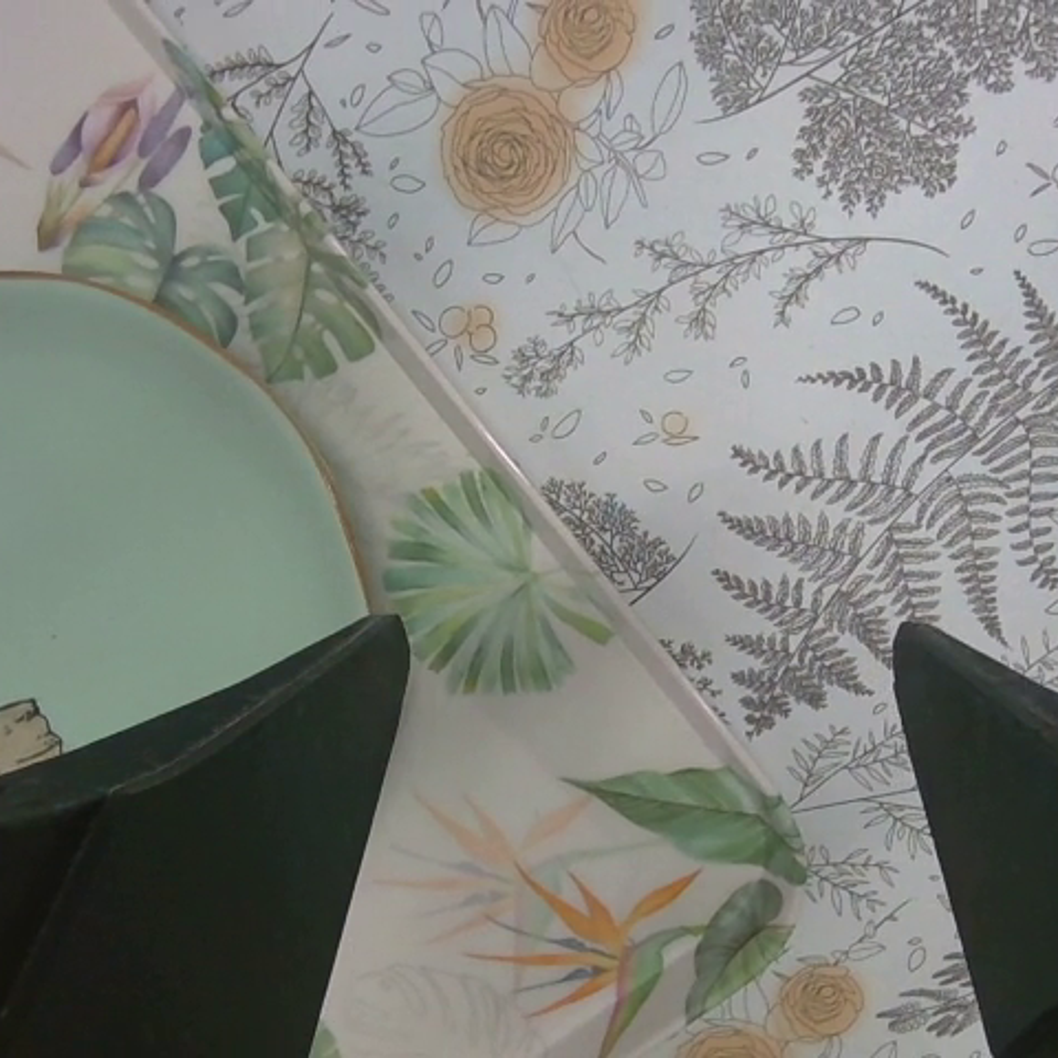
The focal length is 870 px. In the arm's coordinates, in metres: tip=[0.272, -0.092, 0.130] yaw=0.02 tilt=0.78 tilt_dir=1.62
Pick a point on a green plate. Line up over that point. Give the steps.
Green plate: pixel (159, 549)
Going straight down, the gripper lands at: (663, 557)
Gap right in the picture ≈ -0.147 m
Gap up in the picture ≈ 0.003 m
Picture right, in the arm's axes = (cos(yaw), sin(yaw)) = (cos(0.02), sin(0.02)) = (1.000, 0.020)
Picture up, in the arm's axes = (-sin(yaw), cos(yaw)) = (-0.020, 1.000)
Move = gap right · picture right + gap up · picture up = -0.147 · (1.000, 0.020) + 0.003 · (-0.020, 1.000) = (-0.147, 0.000) m
Target = tip + move = (0.272, -0.092) + (-0.147, 0.000) = (0.125, -0.092) m
Length of the move = √((-0.147)² + 0.000²) = 0.147 m
Lined up before the move (within 0.02 m)? 0.147 ≥ 0.02, so no
